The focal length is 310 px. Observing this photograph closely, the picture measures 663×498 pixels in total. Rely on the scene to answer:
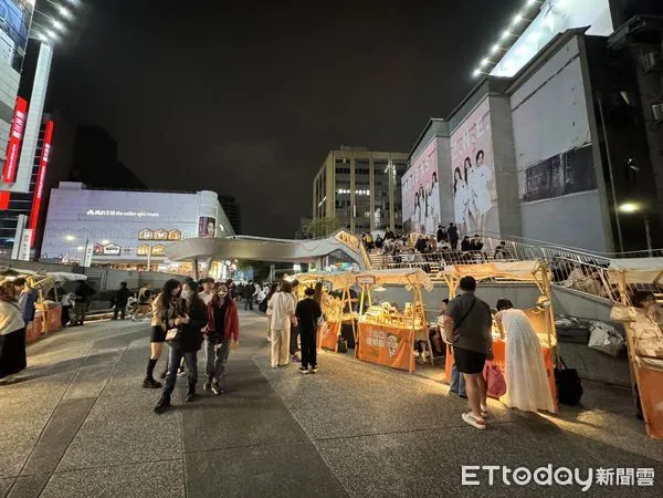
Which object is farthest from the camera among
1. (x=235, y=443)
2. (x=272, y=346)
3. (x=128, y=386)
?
(x=272, y=346)

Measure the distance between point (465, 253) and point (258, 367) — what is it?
11818 mm

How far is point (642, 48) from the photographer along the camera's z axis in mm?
16812

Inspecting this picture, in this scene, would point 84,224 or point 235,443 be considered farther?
point 84,224

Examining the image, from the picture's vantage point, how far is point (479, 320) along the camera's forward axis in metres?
4.50

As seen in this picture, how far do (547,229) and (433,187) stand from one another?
13770 mm

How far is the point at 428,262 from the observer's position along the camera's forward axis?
15.1 m

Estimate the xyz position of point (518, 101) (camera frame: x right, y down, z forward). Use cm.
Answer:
(1286, -1013, 2123)

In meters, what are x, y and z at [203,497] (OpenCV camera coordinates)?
(-1.15, 2.23, 2.78)

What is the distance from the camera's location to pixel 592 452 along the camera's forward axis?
372 centimetres

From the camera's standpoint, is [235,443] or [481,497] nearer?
[481,497]

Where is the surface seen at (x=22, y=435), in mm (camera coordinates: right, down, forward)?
(-3895, 2348, 3900)

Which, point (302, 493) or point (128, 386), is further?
point (128, 386)

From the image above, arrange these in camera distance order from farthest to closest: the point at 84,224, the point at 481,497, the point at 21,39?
the point at 84,224 → the point at 21,39 → the point at 481,497

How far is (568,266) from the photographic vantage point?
1075 cm

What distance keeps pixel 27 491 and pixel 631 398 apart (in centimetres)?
925

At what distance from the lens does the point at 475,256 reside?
1535 cm

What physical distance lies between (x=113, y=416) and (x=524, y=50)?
110ft

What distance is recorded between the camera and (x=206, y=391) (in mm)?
5711

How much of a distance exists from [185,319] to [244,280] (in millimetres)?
73629

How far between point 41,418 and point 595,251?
20917mm

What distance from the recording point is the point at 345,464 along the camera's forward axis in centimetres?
333

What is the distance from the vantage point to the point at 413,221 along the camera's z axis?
37.5 meters
